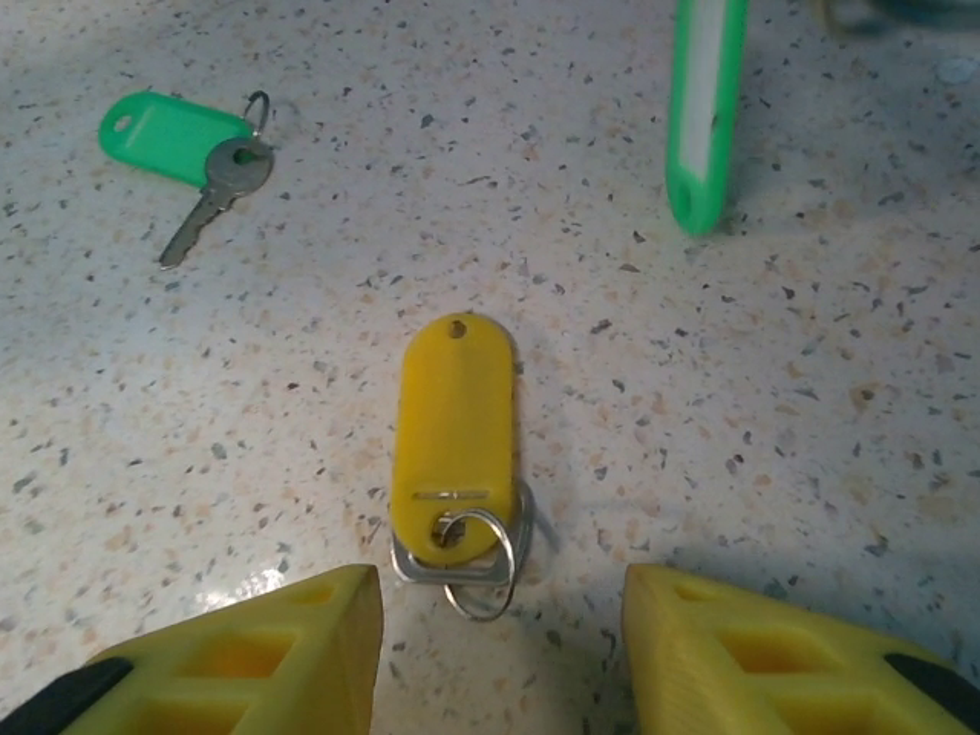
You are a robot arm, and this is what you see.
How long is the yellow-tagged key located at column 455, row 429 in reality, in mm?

roughly 55mm

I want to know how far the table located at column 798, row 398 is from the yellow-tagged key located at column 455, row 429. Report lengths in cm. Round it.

roughly 6cm

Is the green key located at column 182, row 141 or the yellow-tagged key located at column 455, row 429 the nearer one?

the yellow-tagged key

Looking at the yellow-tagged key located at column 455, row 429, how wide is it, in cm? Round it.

roughly 2cm

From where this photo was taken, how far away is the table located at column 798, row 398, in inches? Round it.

roughly 4in

